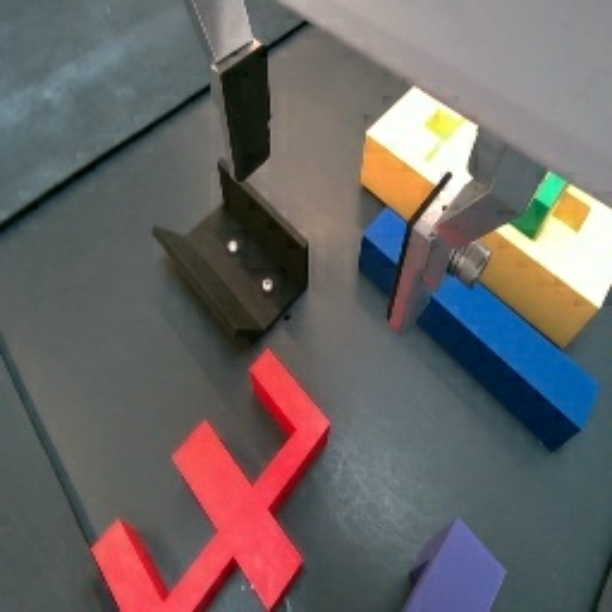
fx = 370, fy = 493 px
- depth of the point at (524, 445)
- 293 mm.
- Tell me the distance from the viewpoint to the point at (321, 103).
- 481 mm.
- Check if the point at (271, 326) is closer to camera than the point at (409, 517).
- No.
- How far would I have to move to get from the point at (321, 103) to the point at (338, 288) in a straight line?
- 221 mm.
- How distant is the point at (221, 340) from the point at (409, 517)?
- 188 mm.
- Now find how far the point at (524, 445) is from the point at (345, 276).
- 184 mm.
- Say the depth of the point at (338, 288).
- 358 mm.
